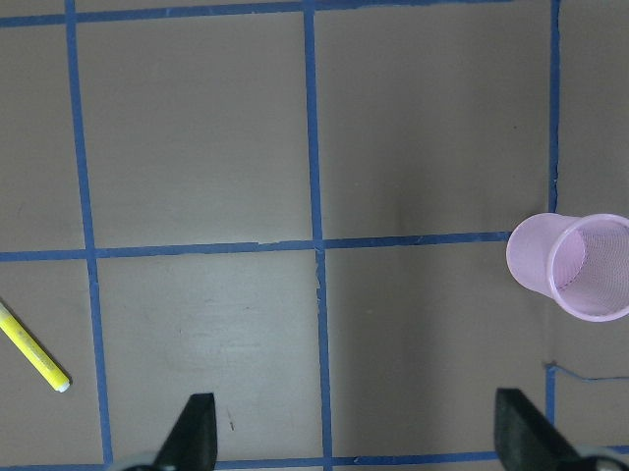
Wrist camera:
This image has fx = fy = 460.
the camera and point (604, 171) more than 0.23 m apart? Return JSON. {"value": true}
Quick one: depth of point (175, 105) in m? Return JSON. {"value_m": 0.464}
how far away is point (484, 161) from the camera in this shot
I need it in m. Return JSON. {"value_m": 0.465}
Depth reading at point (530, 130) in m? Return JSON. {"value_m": 0.462}
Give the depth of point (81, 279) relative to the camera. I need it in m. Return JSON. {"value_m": 0.483}
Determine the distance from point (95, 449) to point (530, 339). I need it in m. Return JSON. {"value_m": 0.487}
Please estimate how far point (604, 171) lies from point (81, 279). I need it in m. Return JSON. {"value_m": 0.556}
